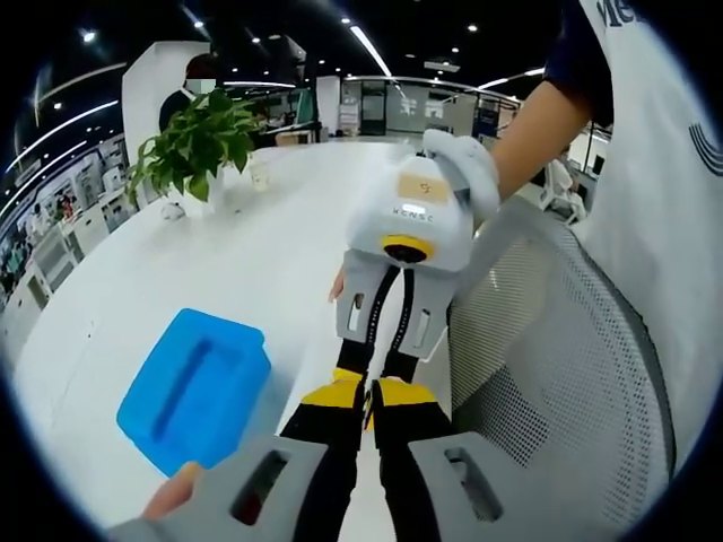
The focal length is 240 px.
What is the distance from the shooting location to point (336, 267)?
1.193 ft

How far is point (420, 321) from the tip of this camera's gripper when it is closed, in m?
0.06

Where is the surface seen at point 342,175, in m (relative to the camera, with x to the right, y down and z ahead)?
(-0.080, -0.332, 0.772)

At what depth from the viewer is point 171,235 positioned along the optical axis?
464 millimetres

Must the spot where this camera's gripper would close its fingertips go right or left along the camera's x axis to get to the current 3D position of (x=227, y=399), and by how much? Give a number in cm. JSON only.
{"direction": "left", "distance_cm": 11.2}

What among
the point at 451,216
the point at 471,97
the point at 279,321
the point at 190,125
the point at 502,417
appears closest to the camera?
the point at 451,216

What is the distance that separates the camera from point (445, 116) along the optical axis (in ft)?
15.33

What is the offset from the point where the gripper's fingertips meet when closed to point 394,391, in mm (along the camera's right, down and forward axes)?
(9, -7, -21)

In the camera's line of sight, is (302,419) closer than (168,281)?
Yes

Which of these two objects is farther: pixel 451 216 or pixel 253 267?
pixel 253 267

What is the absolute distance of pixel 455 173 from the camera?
11.0 cm

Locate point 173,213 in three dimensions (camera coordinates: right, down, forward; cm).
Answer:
(-59.3, -17.9, 54.0)

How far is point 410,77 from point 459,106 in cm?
139.8

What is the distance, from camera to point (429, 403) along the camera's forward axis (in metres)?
0.08

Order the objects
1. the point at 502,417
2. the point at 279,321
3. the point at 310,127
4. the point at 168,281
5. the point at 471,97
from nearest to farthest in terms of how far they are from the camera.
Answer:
the point at 502,417 → the point at 279,321 → the point at 168,281 → the point at 310,127 → the point at 471,97

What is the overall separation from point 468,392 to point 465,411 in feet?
0.08

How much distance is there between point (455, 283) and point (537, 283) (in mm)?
128

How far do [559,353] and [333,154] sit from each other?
1.23 meters

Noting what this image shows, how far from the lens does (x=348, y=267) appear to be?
0.17m

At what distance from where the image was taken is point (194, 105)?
364mm

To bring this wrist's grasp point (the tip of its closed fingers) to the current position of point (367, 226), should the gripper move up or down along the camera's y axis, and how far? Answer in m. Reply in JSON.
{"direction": "up", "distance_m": 0.080}

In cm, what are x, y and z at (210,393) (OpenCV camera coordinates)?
(-16.2, 12.7, 18.6)

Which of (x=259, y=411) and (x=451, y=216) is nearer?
(x=451, y=216)

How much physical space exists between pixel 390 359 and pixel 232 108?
0.63 metres

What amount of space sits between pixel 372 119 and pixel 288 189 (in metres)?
5.82

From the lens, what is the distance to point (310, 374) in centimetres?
22.2

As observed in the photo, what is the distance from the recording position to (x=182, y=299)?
0.29 metres
